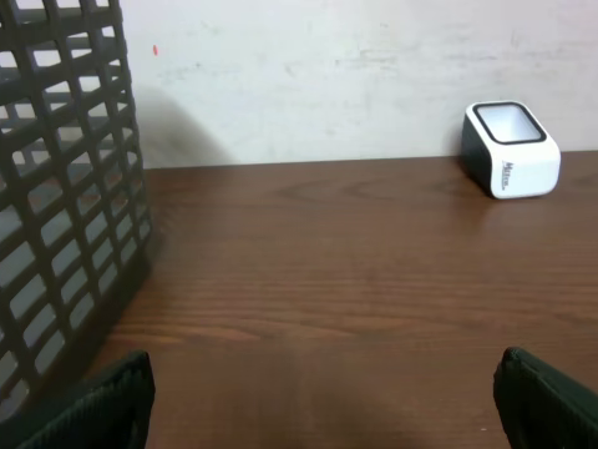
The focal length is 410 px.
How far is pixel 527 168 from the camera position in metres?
0.462

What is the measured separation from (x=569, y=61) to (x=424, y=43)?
20.6 cm

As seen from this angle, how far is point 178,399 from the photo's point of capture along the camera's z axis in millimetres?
280

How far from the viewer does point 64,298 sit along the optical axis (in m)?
0.278

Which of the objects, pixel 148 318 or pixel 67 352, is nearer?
pixel 67 352

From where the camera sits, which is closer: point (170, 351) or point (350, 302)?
point (170, 351)

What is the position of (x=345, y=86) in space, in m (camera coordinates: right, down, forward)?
(0.066, -0.191, 0.559)

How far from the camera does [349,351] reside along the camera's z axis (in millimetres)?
304

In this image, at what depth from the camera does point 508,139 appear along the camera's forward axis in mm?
475

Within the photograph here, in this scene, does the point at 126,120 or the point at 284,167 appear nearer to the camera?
the point at 126,120

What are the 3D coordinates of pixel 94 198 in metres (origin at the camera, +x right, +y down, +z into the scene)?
(-0.142, -0.018, 0.290)

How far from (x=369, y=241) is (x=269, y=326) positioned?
0.497 feet

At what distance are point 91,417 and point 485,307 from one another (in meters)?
0.324

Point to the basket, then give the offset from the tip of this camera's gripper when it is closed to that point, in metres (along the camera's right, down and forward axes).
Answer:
(29, 198), offset (-0.155, -0.048, 0.138)

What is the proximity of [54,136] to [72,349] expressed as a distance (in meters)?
0.142

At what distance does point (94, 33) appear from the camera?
0.273 meters

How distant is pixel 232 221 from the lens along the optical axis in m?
0.480

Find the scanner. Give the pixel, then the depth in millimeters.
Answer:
(513, 149), 462 millimeters

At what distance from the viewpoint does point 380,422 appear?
0.832 ft
